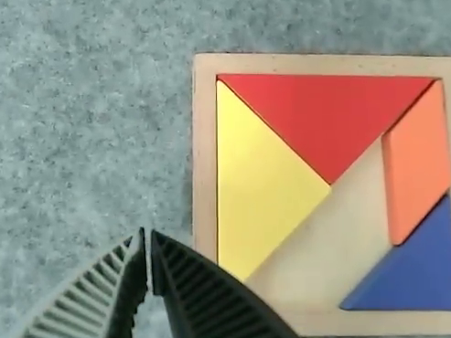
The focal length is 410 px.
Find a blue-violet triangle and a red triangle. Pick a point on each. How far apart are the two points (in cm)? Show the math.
Blue-violet triangle: at (412, 273), depth ≈ 17.5 cm
Red triangle: at (320, 116), depth ≈ 17.9 cm
Offset across the image ≈ 7.7 cm
Depth offset = 17.9 − 17.5 = 0.4 cm
Total distance = √(offset across the image² + depth offset²) = √(7.7² + 0.4²) = 7.7 cm
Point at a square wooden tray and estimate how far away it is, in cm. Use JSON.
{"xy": [204, 179], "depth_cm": 17.6}
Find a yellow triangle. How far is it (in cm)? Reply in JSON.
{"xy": [256, 185], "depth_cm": 17.5}
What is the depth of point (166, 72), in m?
0.191
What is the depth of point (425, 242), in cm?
17.7
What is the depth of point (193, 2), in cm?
19.5
